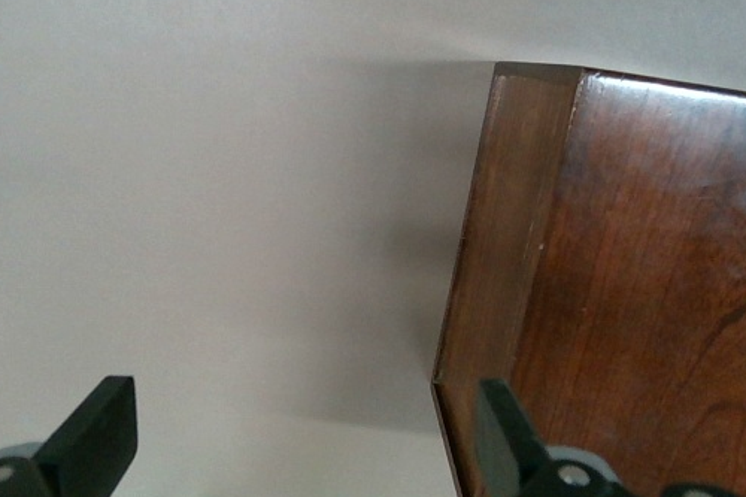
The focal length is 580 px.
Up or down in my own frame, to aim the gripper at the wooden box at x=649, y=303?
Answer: Down.
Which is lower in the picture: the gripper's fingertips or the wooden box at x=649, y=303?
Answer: The gripper's fingertips.
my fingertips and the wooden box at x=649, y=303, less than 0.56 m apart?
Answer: Yep.
